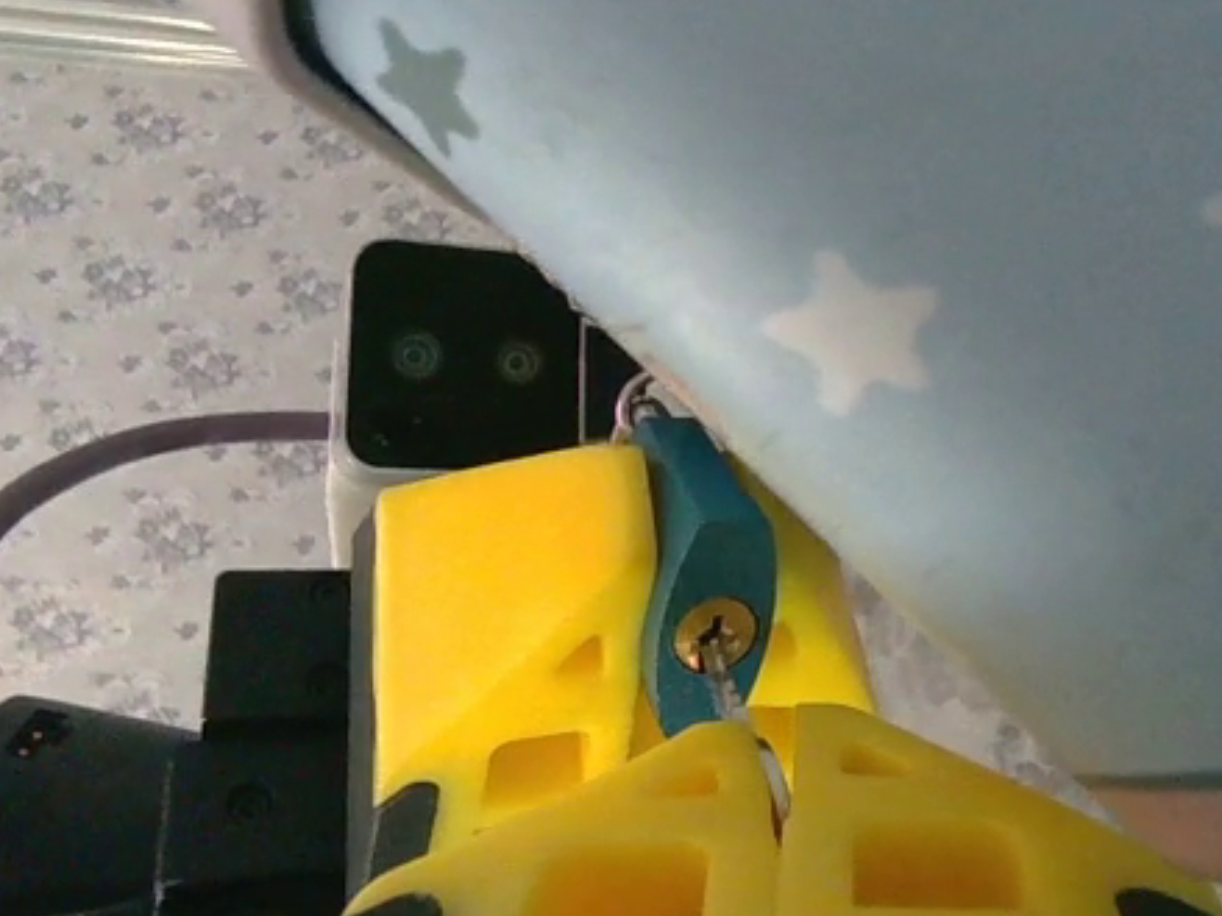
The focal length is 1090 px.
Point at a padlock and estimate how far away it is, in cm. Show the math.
Position in the image: (700, 561)
Edges: (657, 575), (777, 570)
Size in the image = sqrt((777 - 657)^2 + (575 - 570)^2) = 120 px
Physical size: about 1.1 cm
Depth = focal length * physical size / size in the image = 1090 * 1.1 / 120 = 10.0 cm
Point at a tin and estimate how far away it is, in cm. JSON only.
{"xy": [1067, 251], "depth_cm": 4.5}
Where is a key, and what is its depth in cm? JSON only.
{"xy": [730, 694], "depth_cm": 10.4}
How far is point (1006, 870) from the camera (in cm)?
7.0
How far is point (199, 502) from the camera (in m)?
0.716
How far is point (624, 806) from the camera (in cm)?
7.5
